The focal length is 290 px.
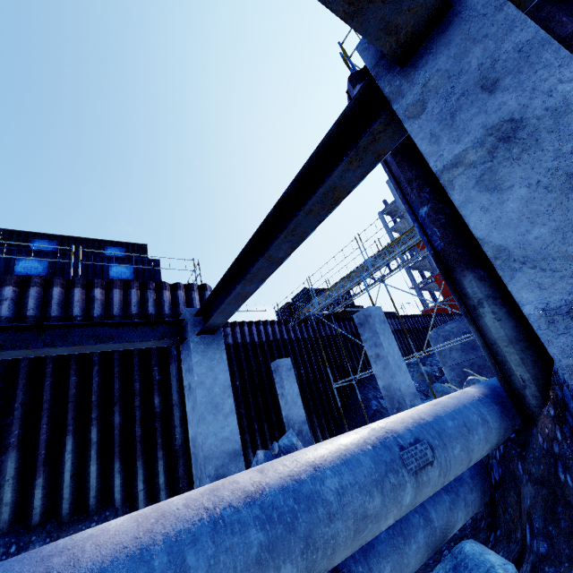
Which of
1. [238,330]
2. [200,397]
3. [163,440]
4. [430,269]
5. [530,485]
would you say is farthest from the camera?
[430,269]

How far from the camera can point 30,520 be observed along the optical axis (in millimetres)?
6066

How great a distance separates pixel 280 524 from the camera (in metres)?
1.60

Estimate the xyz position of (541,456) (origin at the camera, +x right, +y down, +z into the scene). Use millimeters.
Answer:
(2542, 1693, 2859)

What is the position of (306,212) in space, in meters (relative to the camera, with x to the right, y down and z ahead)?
(0.19, -0.70, 2.72)

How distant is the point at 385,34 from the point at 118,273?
13.0m

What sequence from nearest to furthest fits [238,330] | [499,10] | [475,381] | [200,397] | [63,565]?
[63,565] < [499,10] < [200,397] < [475,381] < [238,330]

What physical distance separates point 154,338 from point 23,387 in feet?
16.1

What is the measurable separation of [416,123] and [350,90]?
15.7 ft

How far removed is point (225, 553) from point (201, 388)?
3423mm

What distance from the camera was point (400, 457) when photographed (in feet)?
7.43

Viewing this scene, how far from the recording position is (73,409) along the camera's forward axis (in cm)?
728

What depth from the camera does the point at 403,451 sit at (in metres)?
2.32

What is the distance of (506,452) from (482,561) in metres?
1.29

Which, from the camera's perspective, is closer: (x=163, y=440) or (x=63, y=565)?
(x=63, y=565)

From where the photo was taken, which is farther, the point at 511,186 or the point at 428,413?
the point at 428,413

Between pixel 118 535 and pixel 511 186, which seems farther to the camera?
pixel 118 535

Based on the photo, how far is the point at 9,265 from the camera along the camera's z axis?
33.3ft

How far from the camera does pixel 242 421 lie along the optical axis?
43.7 ft

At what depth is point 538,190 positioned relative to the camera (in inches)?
46.6

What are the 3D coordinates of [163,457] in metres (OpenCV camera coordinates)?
(-3.35, 4.64, 7.80)

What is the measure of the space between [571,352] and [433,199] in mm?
3493

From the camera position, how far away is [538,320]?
117 cm
